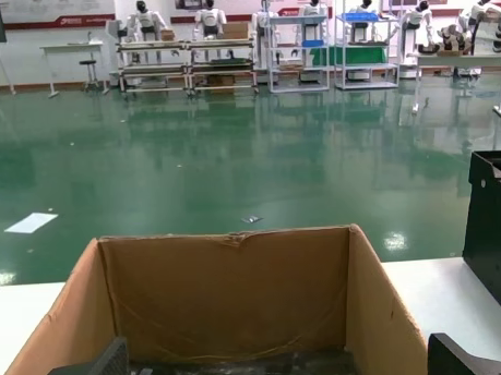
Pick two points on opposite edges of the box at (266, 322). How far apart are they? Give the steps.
Actual size: about 25.1 cm
Opposite edges: (46, 314), (417, 329)
Size in the image = sqrt((417 - 46)^2 + (329 - 314)^2) = 371 px
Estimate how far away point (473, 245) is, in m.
0.579
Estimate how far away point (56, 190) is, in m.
3.075
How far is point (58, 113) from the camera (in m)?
5.224
